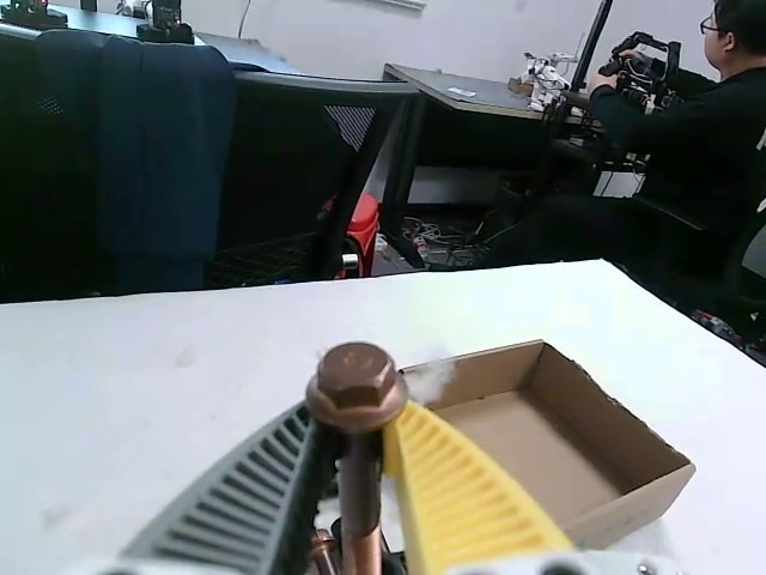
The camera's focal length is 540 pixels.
> Depth relative to the camera, the box at pixel x=605, y=476 vs the copper-coloured hex-head bolt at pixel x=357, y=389: closer or farther?
farther
> Moving the box at pixel x=605, y=476 toward the copper-coloured hex-head bolt: is that a move to the left or to the right in this view?
left
> Image question: is the box at pixel x=605, y=476 up or down from the copper-coloured hex-head bolt?
down
